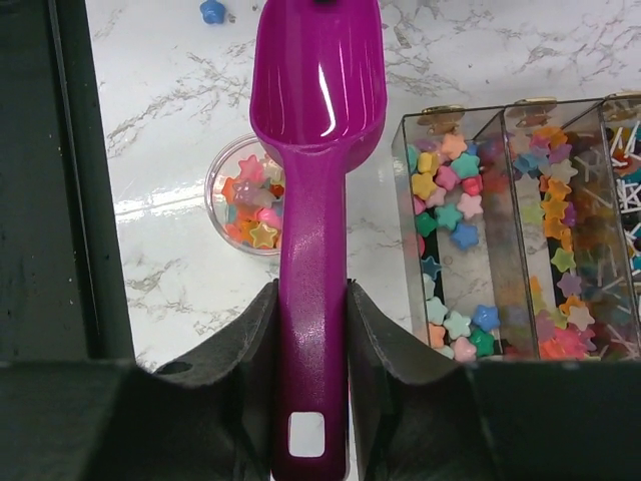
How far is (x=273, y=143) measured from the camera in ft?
0.51

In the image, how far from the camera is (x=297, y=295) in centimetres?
12.8

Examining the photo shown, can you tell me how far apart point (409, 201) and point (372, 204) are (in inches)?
2.01

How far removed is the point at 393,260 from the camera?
35.5 cm

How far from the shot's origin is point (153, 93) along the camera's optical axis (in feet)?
1.22

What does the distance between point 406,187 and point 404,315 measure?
0.11 m

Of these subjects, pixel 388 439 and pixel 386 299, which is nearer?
pixel 388 439

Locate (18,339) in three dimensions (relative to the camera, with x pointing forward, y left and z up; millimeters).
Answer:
(340, 263, -86)

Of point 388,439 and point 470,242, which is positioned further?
point 470,242

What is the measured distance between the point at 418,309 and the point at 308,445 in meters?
0.22

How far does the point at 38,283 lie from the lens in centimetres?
34.7

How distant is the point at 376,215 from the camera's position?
36.0cm

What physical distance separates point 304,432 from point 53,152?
375 millimetres

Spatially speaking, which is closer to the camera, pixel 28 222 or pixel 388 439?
pixel 388 439

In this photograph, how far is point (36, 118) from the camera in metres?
0.37

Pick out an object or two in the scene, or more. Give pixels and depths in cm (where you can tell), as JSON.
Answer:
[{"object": "clear trays", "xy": [520, 110]}, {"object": "jar", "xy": [245, 196], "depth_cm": 30.9}]

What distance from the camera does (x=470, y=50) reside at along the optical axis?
38.1cm

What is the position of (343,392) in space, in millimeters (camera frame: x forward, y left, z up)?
(118, -7, -45)
